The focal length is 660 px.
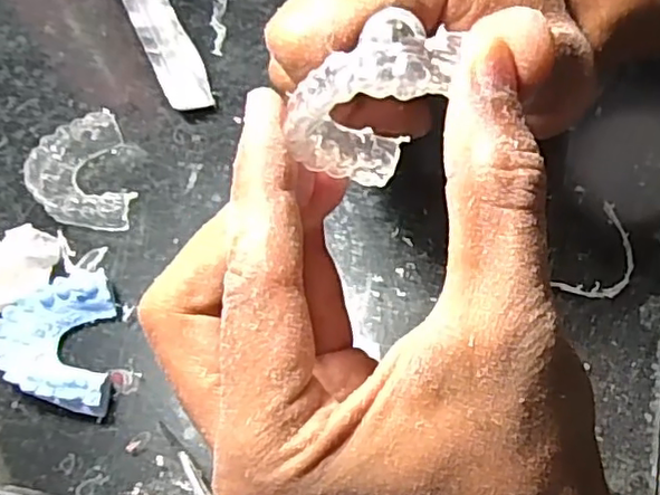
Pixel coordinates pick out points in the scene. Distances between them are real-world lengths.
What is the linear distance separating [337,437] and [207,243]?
60 mm

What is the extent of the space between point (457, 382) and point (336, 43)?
0.097 metres

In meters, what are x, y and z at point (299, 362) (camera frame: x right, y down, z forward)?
(-0.006, 0.026, 0.147)

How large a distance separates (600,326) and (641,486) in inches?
2.70

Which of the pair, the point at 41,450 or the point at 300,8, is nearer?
the point at 300,8

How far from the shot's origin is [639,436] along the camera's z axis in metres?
0.245

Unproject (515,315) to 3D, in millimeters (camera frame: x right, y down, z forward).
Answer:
(39, 14, 133)

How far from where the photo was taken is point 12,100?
358 mm

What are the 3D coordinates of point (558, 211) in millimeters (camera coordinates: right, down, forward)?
(105, -16, 293)

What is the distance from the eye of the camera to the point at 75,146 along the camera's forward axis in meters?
0.333

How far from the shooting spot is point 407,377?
0.142 m

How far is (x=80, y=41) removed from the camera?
369mm

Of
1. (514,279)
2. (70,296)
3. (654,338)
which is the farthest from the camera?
(70,296)

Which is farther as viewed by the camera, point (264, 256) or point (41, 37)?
point (41, 37)

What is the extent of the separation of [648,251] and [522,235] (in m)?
0.178

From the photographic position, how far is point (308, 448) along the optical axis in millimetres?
141

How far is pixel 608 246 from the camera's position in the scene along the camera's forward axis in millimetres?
283

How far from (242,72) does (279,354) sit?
232 millimetres

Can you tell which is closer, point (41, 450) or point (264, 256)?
point (264, 256)

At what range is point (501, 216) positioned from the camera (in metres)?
0.135

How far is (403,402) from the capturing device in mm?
142

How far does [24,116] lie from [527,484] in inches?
11.92

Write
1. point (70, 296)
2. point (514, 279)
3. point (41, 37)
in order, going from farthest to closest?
point (41, 37) > point (70, 296) > point (514, 279)
